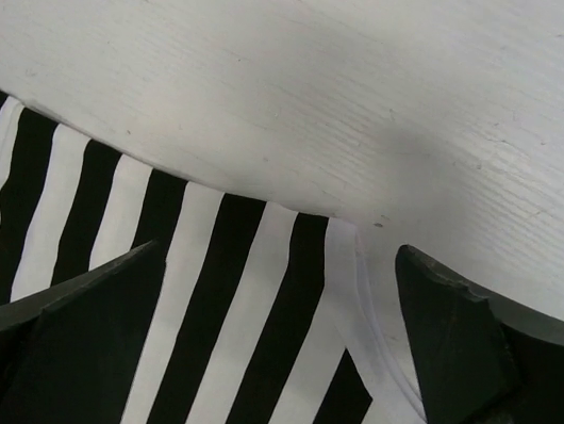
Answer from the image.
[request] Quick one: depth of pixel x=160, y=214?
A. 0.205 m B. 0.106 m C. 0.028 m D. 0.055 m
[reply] A.
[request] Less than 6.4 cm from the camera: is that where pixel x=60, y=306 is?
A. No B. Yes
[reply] A.
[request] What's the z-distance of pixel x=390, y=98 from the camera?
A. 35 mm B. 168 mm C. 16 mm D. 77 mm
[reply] B.
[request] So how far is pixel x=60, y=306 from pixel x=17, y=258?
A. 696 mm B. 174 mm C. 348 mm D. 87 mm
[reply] B.
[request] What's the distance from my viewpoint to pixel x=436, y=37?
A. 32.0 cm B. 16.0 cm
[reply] B.
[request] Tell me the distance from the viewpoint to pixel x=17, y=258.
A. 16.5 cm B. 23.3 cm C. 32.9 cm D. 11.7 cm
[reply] B.
